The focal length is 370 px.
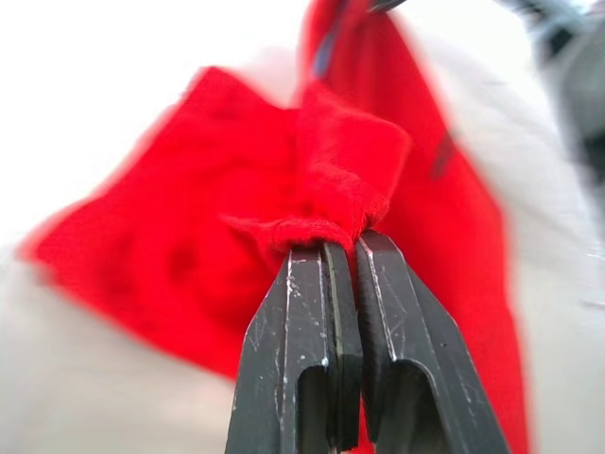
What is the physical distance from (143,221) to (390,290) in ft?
0.359

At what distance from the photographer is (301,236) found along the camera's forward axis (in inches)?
3.06

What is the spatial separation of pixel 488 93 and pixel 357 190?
356mm

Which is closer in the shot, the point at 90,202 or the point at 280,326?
the point at 280,326

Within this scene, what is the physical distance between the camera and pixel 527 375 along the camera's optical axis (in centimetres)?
19.6

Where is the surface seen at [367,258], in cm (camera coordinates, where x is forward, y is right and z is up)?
(7.2, 1.2, -0.6)

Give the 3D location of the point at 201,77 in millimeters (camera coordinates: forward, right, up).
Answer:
(211, -57, 84)

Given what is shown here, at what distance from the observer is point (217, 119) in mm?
195

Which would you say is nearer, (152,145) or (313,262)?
(313,262)

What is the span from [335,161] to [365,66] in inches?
4.55

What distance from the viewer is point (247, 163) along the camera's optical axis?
186 mm

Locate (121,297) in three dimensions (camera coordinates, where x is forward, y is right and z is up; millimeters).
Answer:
(124, -61, -24)

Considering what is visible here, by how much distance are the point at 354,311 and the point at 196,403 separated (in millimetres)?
91

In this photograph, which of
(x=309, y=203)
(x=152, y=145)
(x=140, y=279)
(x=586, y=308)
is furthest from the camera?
(x=586, y=308)

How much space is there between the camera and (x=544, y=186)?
1.034 feet

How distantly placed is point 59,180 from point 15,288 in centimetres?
5.1

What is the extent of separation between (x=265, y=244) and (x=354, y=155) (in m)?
0.041

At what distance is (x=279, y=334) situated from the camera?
0.199ft

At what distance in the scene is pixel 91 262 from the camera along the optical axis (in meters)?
0.126

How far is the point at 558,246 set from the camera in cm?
27.4

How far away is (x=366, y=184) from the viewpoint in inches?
3.73

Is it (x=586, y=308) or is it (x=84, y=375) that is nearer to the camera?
(x=84, y=375)

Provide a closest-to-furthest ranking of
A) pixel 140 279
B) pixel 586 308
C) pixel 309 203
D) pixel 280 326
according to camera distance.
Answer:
1. pixel 280 326
2. pixel 309 203
3. pixel 140 279
4. pixel 586 308
